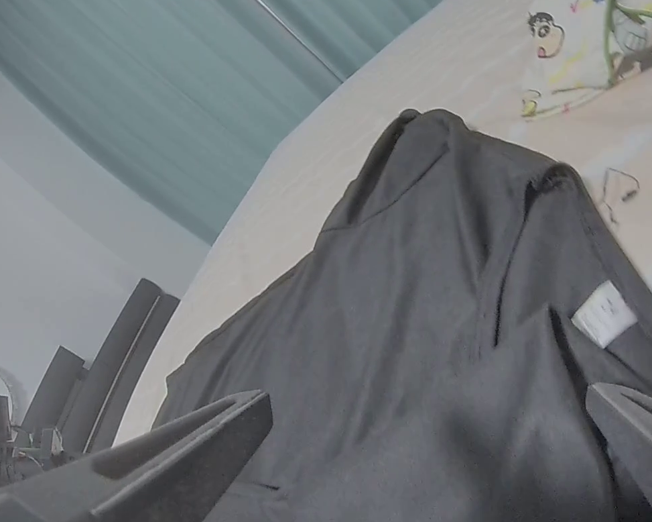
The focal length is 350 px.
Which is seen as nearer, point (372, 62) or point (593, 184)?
point (593, 184)

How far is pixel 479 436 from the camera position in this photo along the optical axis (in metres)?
0.117

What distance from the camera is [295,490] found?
0.620 ft

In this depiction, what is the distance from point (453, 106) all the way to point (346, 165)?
0.630 ft

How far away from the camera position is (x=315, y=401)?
8.78 inches

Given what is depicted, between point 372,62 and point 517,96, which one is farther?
point 372,62

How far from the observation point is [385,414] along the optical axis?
6.68 inches

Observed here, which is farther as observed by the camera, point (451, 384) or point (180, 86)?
point (180, 86)

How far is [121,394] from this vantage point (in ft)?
5.948

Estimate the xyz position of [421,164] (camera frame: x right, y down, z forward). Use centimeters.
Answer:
(8.0, -8.3, 28.2)

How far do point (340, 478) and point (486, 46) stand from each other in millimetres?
452

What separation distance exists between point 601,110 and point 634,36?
0.174ft

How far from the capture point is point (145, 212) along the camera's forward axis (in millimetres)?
2289

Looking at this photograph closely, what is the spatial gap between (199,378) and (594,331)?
45.5cm

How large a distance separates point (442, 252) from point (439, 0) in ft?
4.951

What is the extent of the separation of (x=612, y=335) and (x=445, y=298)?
0.304ft

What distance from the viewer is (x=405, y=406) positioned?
0.162 metres

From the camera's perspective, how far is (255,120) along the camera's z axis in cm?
173.4

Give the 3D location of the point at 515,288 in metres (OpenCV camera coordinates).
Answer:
(0.086, 0.014, 0.143)

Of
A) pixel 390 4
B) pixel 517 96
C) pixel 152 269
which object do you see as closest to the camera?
pixel 517 96

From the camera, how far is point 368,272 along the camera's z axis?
0.262 m

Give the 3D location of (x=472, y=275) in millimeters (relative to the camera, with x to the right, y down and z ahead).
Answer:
(75, 9, 170)

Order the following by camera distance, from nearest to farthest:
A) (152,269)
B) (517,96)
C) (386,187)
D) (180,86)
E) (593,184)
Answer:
1. (593,184)
2. (517,96)
3. (386,187)
4. (180,86)
5. (152,269)
